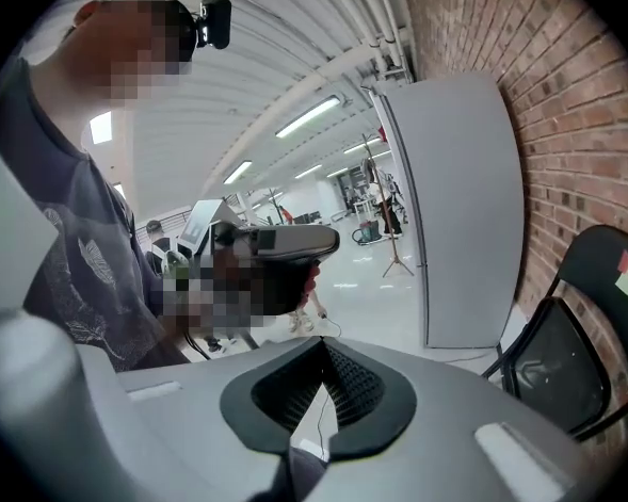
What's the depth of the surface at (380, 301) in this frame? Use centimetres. 159.9 centimetres
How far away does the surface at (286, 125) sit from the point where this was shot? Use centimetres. 227.6 centimetres
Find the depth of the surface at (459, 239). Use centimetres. 57.0 centimetres
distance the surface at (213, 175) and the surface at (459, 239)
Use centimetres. 432.4 centimetres
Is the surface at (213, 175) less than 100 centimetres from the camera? No
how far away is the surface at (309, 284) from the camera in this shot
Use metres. 0.191 metres
